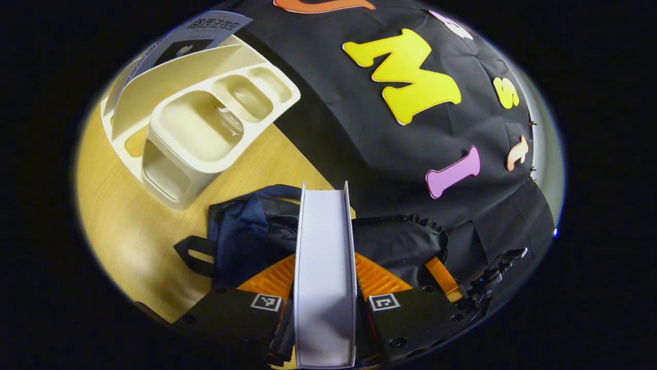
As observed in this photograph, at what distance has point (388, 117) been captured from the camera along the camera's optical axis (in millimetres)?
442

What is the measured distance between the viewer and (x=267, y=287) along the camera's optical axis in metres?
0.077

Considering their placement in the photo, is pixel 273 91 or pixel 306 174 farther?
pixel 306 174

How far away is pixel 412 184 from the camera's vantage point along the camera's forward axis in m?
0.574

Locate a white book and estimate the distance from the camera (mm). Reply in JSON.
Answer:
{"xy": [324, 257], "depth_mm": 105}

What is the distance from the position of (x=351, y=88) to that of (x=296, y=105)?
0.576 feet

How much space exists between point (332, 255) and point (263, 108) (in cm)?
24.6

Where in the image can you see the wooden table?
(128,231)

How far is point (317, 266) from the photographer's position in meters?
0.099

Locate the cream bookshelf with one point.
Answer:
(205, 118)

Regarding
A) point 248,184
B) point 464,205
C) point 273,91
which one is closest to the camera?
point 273,91

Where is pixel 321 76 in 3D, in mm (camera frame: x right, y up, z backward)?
(-18, 361, -364)

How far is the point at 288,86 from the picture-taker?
0.219m

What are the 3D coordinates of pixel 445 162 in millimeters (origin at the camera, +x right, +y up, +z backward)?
(455, 110, -501)

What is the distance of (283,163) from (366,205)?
40.8 cm

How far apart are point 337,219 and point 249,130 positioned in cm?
14.3

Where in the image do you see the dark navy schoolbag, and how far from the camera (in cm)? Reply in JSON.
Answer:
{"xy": [246, 241], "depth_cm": 21.4}

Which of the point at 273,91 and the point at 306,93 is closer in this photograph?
the point at 273,91

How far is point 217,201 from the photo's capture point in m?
0.237

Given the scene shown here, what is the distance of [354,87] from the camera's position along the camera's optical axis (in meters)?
0.389

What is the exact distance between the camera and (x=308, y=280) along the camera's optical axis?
0.091 meters
